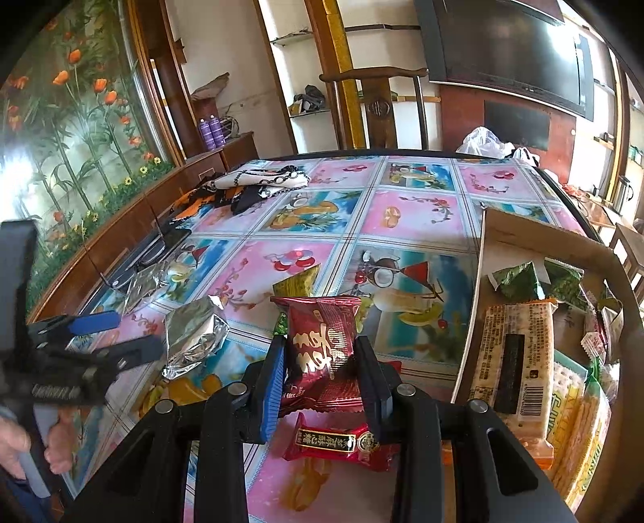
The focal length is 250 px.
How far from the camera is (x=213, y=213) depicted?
17.44 inches

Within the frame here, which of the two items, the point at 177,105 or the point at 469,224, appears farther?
the point at 177,105

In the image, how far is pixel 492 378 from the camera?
0.365 ft

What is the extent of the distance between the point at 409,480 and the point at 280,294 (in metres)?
0.177

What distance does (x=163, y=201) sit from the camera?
43.92 inches

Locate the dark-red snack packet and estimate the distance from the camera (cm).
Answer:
(320, 338), 10.6 cm

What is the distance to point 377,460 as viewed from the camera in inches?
4.07

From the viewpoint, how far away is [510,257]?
0.701 ft

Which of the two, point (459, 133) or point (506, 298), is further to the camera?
point (459, 133)

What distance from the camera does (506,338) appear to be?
0.415ft

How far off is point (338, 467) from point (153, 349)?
0.142 metres

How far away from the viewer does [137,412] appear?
153mm

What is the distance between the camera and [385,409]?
0.212 feet

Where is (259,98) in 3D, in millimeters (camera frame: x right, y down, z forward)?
(-424, -1138, 1399)

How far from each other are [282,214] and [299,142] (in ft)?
4.038

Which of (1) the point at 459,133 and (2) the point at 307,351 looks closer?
(2) the point at 307,351

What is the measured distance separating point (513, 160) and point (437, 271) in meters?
0.412

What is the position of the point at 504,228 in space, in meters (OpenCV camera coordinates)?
(0.206, -0.041, 0.223)
